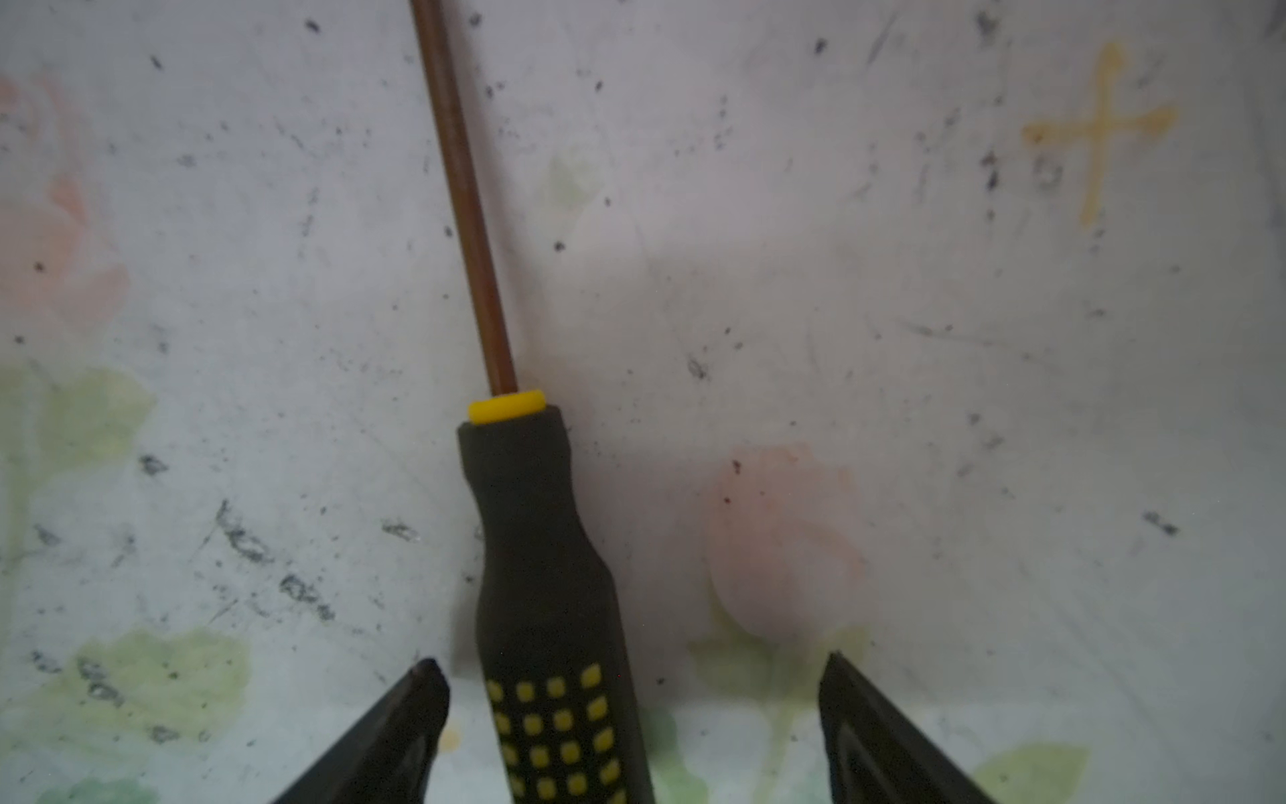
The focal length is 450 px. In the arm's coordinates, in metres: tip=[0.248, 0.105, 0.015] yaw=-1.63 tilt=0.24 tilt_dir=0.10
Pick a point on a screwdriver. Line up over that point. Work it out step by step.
Screwdriver: pixel (551, 634)
Where the gripper would land: (626, 678)
Error right in the picture ≈ -0.012 m
Error up in the picture ≈ 0.019 m
Picture right, in the arm's axes = (cos(yaw), sin(yaw)) = (cos(-1.63), sin(-1.63)) = (-0.059, -0.998)
Picture up, in the arm's axes = (-sin(yaw), cos(yaw)) = (0.998, -0.059)
Move = error right × picture right + error up × picture up = -0.012 × (-0.059, -0.998) + 0.019 × (0.998, -0.059) = (0.020, 0.011) m
New position = tip + move = (0.248, 0.105) + (0.020, 0.011) = (0.268, 0.116) m
Distance to move = √(0.020² + 0.011²) = 0.023 m
Lined up already (within 0.02 m)? 0.023 ≥ 0.02, so no
